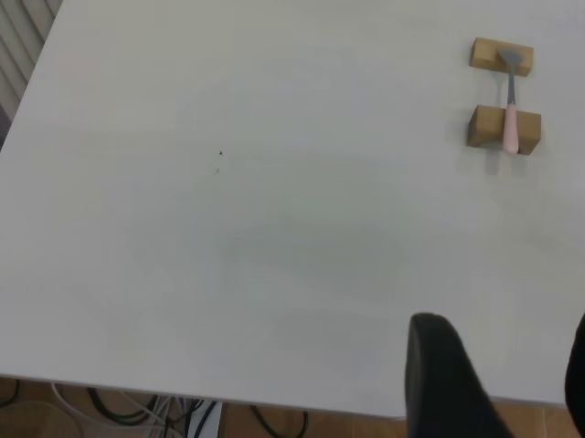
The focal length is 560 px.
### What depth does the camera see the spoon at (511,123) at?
20.8 in

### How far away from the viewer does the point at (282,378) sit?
18.4 in

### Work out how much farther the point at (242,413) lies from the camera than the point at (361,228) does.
25.7 in

